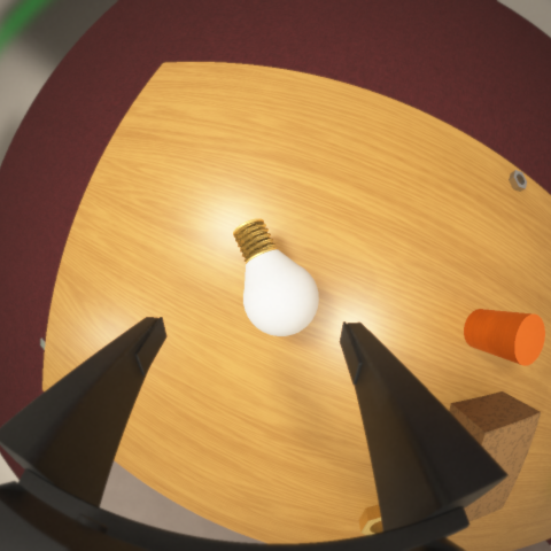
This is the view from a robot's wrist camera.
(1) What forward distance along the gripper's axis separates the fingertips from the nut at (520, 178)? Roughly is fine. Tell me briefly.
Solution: 4 inches.
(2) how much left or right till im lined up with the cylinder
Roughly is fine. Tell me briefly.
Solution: 7 inches to the right.
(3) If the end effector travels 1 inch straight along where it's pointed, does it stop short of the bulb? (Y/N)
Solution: Y
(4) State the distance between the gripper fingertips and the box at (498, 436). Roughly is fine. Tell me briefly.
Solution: 8 inches.
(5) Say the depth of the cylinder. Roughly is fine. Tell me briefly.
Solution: 5 inches, roughly.
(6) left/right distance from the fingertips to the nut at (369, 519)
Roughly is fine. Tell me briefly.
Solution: 4 inches to the right.
